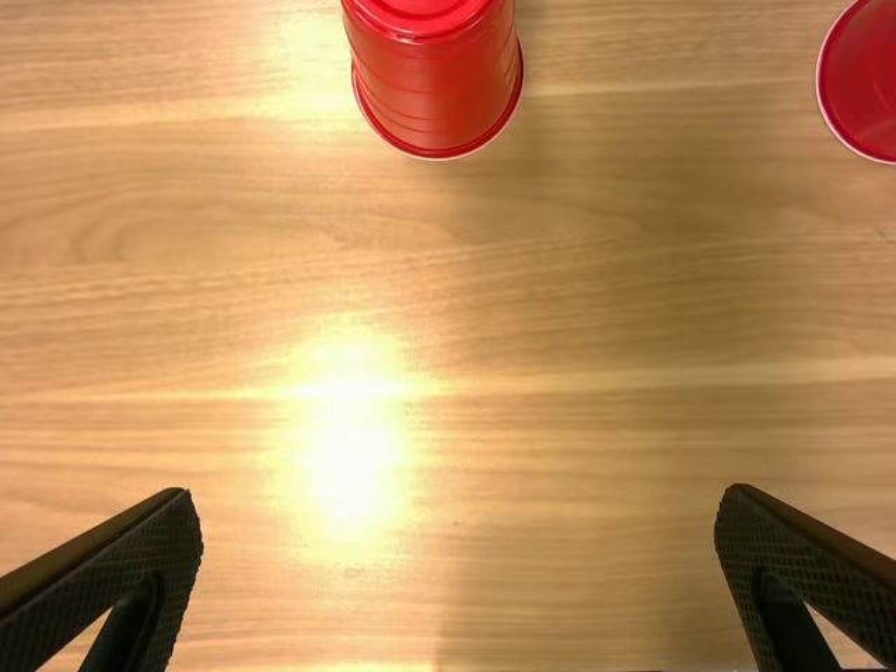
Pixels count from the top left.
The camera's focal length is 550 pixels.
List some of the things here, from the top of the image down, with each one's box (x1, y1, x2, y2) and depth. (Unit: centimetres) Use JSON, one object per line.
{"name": "red plastic cup", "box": [342, 0, 524, 160], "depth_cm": 22.3}
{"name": "red plastic cup", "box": [816, 0, 896, 164], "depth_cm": 27.6}

